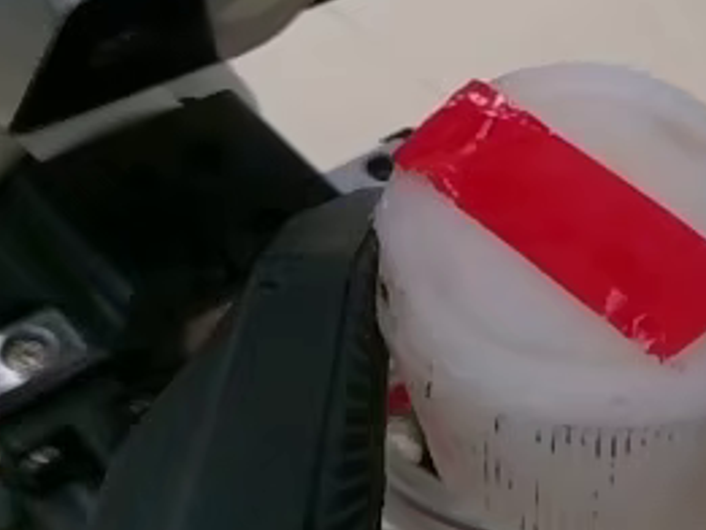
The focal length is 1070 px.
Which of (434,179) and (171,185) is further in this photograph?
(171,185)

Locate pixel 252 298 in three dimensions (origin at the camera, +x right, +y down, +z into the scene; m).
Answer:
(-0.007, 0.002, 0.077)

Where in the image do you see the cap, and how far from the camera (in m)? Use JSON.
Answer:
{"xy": [580, 258], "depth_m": 0.079}

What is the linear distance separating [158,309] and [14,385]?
0.02 meters

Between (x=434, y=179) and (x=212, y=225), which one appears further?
(x=212, y=225)

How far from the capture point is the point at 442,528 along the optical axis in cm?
10.6

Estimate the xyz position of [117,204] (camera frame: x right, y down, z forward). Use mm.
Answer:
(-32, -9, 149)

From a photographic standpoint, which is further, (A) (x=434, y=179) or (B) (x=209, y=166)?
(B) (x=209, y=166)

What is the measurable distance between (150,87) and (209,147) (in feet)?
0.05

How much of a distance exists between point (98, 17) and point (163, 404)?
0.05 m

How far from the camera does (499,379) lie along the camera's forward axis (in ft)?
0.26

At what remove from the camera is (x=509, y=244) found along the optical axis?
8.1 centimetres

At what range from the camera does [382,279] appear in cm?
8.5

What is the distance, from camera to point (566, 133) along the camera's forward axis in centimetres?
8.5

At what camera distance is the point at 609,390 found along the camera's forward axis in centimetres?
7.6

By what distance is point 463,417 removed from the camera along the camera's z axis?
82mm

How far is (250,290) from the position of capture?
0.258 feet

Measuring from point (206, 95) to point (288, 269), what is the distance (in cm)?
8.9
